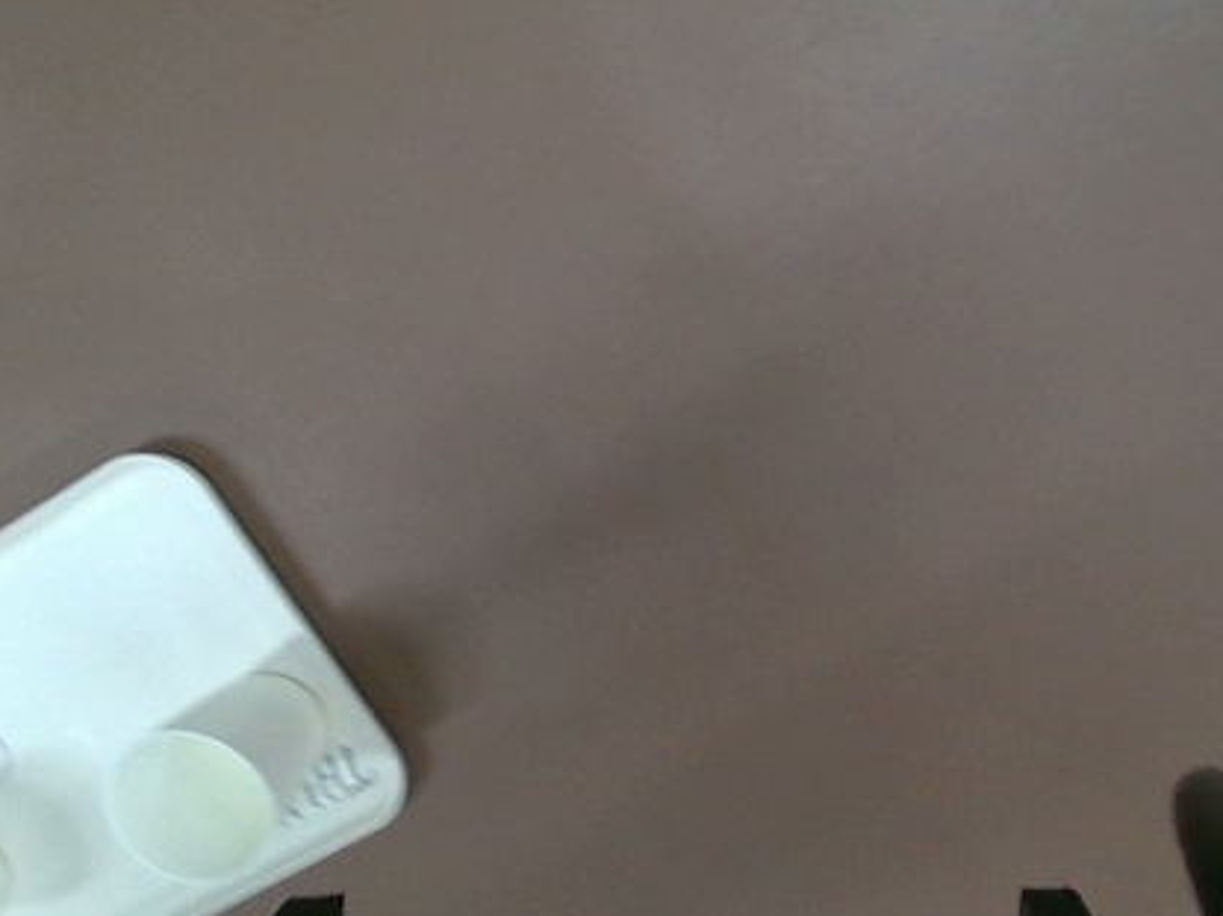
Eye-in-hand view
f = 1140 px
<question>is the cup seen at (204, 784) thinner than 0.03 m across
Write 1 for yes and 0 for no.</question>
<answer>0</answer>
